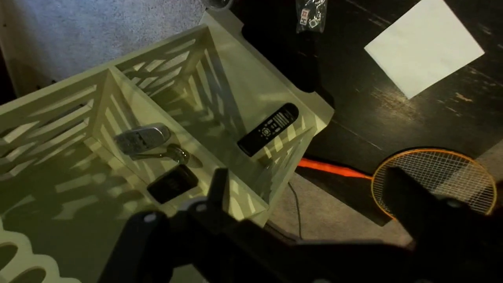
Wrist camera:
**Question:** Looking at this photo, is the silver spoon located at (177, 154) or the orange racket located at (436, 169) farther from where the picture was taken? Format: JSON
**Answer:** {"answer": "orange racket"}

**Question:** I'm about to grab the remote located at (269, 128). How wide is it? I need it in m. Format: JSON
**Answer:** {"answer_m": 0.054}

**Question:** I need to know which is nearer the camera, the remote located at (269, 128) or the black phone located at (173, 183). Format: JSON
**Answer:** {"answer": "black phone"}

